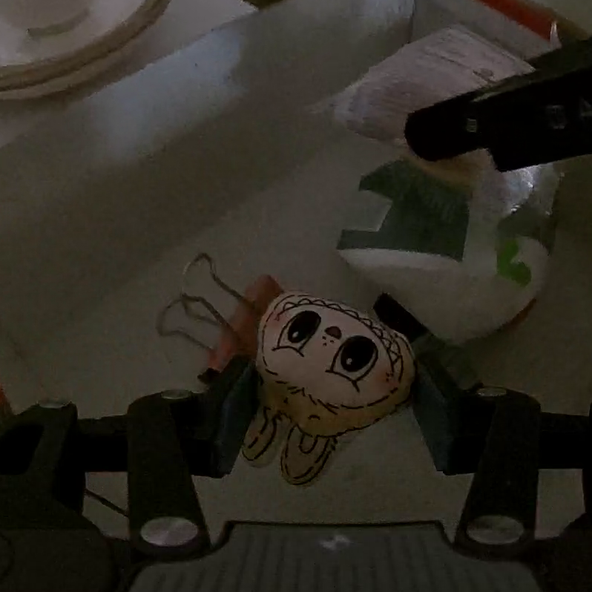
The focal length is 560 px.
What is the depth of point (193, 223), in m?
0.28
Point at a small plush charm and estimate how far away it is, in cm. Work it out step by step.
Location: (337, 371)
Edges: (262, 379), (390, 413)
Size in the image = √((390 − 262)² + (413 − 379)²) = 132 px
Physical size ≈ 3.2 cm
Distance = focal length × physical size ÷ size in the image = 560 × 3.2 ÷ 132 = 13.6 cm
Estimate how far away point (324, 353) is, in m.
0.13
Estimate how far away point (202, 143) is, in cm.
25.7
